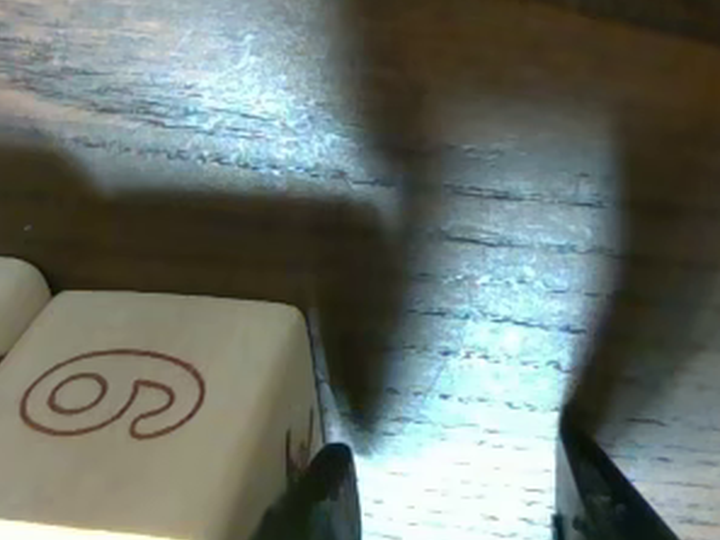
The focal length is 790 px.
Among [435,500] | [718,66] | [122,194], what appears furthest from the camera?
[435,500]

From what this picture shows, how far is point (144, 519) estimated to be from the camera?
0.229ft

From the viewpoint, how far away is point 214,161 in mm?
80

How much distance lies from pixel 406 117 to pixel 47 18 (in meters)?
0.034

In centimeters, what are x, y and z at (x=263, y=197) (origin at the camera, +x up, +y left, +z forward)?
(0.8, 1.0, 8.1)

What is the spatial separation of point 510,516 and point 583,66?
0.064 metres

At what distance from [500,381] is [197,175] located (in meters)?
0.041

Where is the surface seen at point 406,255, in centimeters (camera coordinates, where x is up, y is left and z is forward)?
(0.2, -0.5, 8.2)

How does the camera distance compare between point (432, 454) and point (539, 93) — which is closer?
point (539, 93)

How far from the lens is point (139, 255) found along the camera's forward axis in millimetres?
89

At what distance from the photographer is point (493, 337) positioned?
8.7cm

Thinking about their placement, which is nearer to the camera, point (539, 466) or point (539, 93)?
point (539, 93)

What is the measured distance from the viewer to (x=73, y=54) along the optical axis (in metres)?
0.075

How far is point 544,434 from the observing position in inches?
3.74

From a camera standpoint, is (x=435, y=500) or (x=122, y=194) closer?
(x=122, y=194)

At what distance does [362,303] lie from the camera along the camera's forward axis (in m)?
0.088

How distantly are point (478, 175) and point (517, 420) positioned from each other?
0.112 ft

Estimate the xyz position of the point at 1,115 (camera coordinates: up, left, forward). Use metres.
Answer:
(0.016, 0.036, 0.081)

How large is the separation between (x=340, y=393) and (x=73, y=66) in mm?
47

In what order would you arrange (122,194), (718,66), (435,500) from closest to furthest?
(718,66), (122,194), (435,500)

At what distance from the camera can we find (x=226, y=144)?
0.257 feet

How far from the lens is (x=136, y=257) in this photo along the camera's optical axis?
9.0 cm
